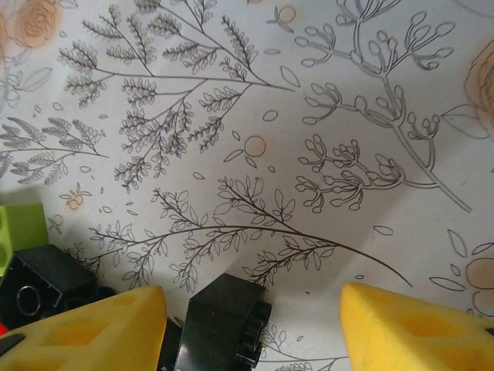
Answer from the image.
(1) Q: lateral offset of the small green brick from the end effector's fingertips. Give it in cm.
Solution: 11.1 to the left
